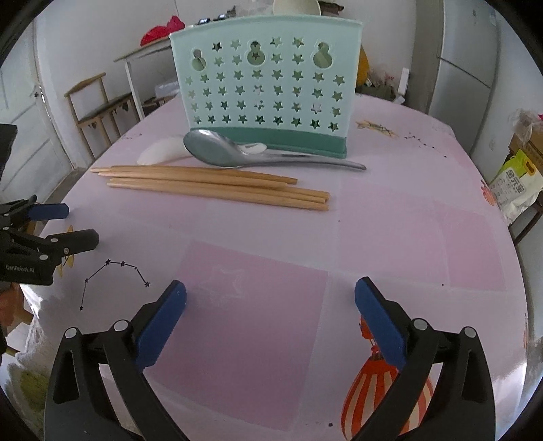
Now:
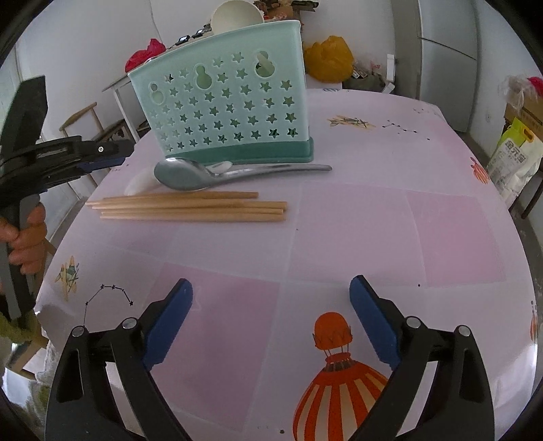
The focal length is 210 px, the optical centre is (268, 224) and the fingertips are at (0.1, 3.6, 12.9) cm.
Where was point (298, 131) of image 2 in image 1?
[339, 126]
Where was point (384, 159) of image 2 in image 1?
[409, 168]
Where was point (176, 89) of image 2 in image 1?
[222, 60]
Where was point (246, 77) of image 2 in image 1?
[302, 63]
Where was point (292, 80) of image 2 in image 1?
[346, 77]
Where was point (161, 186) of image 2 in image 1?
[185, 159]
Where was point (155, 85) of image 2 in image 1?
[199, 51]
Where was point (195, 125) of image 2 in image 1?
[234, 100]
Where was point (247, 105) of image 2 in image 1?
[296, 91]
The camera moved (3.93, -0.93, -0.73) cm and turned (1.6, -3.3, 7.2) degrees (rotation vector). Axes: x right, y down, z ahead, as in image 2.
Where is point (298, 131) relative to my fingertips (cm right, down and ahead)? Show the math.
In image 1: (339, 126)
Lens distortion: too large to triangulate
Estimated depth ≈ 18.6 cm
Right of the camera ≈ 2.8 cm
Down from the camera ≈ -8.9 cm
Offset = (right, down, depth) − fingertips = (2.8, -8.9, 18.6) − (0.1, 3.6, 12.9) = (2.7, -12.5, 5.7) cm
Would the fingertips close on that exact spot? no
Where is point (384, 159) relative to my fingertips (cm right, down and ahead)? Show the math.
In image 1: (409, 168)
Lens distortion: too large to triangulate
Estimated depth ≈ 19.3 cm
Right of the camera ≈ 12.4 cm
Down from the camera ≈ -6.9 cm
Offset = (right, down, depth) − fingertips = (12.4, -6.9, 19.3) − (0.1, 3.6, 12.9) = (12.3, -10.5, 6.4) cm
Would the fingertips close on that exact spot? no
